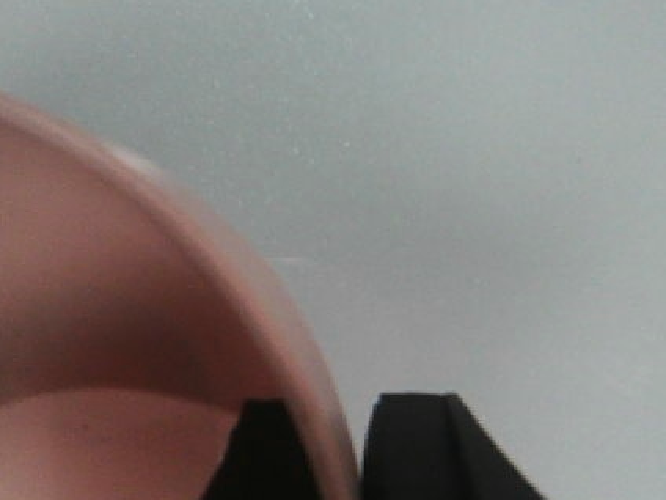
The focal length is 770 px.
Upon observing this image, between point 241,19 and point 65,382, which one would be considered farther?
point 241,19

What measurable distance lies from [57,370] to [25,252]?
2.9cm

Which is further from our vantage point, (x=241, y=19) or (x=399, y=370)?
(x=241, y=19)

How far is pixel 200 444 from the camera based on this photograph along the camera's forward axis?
14.8cm

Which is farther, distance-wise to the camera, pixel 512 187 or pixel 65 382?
pixel 512 187

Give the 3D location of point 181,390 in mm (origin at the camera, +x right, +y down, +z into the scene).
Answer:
(-29, 27, 149)

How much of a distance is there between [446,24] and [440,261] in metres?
0.08

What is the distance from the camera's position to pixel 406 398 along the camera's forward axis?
111 millimetres

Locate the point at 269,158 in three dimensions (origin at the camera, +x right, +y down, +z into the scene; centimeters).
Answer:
(-2.1, -3.0, 25.4)

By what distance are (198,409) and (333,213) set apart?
112 mm

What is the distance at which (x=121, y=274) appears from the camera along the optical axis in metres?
0.14

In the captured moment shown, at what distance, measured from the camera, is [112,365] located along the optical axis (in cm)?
15.1

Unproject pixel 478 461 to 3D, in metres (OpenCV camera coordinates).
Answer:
(0.017, 0.025, 0.092)

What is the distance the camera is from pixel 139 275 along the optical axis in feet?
0.46

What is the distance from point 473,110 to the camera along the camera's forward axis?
0.25 metres

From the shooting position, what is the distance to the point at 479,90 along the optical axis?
25.0 centimetres

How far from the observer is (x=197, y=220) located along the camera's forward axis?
247 mm

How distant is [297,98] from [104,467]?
14.2 centimetres

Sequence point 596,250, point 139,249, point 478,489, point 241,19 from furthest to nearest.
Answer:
point 241,19
point 596,250
point 139,249
point 478,489

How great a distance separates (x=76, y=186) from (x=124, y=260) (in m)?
0.02

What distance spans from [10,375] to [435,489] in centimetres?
9.7

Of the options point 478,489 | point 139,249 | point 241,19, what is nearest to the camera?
point 478,489

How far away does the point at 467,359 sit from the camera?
0.24 meters
